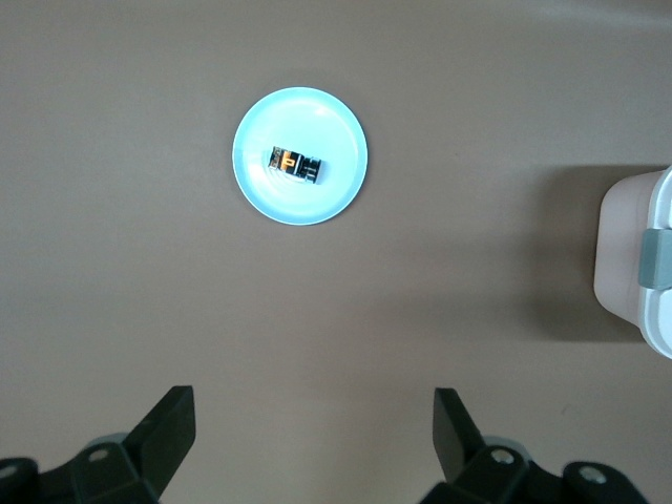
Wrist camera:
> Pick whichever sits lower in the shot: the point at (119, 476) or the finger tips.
The point at (119, 476) is lower in the shot.
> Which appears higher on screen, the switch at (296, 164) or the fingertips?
In the image, the switch at (296, 164) appears higher than the fingertips.
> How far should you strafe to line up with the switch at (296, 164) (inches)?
Something like 1.9 in left.
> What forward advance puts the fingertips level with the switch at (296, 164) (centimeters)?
That'd be 39.0 cm.
